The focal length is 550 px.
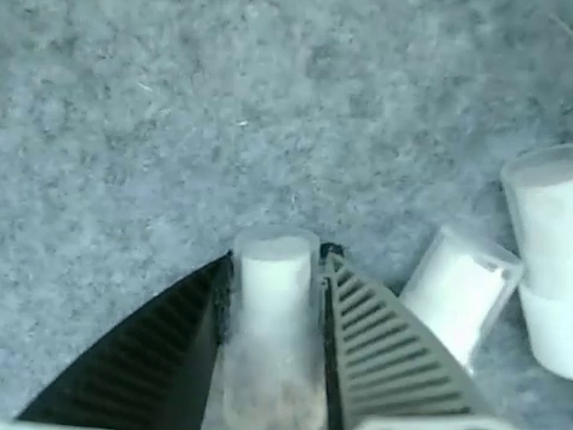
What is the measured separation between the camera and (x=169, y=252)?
12.2cm

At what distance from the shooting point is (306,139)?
0.111 meters

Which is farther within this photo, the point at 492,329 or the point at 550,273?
the point at 492,329

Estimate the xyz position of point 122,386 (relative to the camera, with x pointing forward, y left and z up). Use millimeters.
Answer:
(91, 27, -28)

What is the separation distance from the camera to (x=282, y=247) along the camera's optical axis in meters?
0.108

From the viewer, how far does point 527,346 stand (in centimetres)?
13.0

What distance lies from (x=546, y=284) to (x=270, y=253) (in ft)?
0.170

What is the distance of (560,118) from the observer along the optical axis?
0.109 m

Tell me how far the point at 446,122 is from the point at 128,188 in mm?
67

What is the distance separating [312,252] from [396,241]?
0.021m

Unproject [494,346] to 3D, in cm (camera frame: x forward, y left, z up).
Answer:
(13.0, -4.7, -3.0)

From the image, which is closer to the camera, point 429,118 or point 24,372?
point 429,118

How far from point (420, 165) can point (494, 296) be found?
2.9 cm

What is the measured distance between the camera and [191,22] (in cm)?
10.2

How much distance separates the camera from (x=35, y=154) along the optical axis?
4.46 inches

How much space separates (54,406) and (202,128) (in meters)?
0.057

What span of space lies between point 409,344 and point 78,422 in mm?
56

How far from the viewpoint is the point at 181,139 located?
11.1 centimetres

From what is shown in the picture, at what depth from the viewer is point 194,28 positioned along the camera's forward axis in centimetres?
10.3

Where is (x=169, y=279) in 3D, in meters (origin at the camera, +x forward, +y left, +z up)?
(0.124, 0.027, -0.015)
